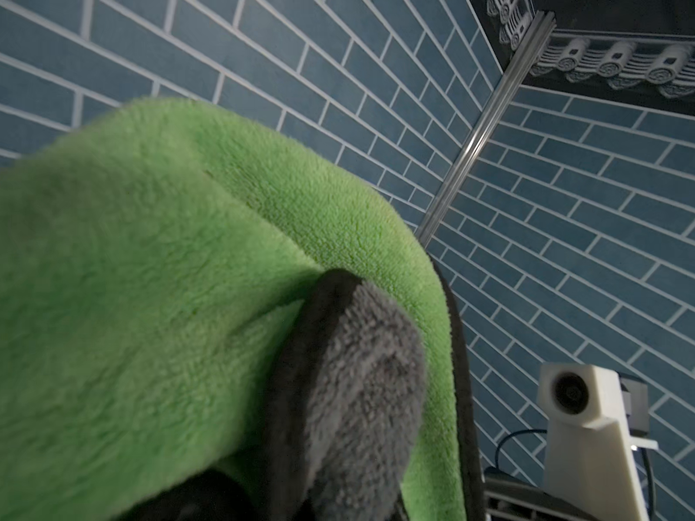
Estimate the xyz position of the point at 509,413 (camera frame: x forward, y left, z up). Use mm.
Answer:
(618, -351, -311)

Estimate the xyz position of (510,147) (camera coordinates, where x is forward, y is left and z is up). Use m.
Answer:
(0.672, -0.369, 0.238)

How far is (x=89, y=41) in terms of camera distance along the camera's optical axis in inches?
11.20

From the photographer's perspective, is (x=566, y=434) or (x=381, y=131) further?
(x=381, y=131)

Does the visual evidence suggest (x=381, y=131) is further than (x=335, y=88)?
Yes

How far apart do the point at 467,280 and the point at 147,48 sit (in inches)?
26.91

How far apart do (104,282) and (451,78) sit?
68.5cm

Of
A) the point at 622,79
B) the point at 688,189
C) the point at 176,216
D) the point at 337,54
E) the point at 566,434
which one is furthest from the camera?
the point at 622,79

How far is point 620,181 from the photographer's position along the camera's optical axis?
21.30 inches

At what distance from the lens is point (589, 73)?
1.884ft

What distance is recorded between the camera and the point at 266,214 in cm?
7.2

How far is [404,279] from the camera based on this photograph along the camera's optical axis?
79 mm

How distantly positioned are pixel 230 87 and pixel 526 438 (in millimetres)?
786

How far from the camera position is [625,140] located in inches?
21.34

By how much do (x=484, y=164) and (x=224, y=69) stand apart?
58.5 cm

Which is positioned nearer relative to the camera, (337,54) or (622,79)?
(337,54)

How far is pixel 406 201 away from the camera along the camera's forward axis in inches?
27.91

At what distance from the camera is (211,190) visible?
6.1cm

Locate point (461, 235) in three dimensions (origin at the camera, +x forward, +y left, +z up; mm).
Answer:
(724, -282, 55)

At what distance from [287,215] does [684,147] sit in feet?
2.40

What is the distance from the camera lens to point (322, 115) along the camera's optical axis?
46.8 centimetres

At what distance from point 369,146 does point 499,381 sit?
546 millimetres

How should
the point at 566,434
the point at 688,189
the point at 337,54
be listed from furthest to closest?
the point at 688,189 → the point at 337,54 → the point at 566,434
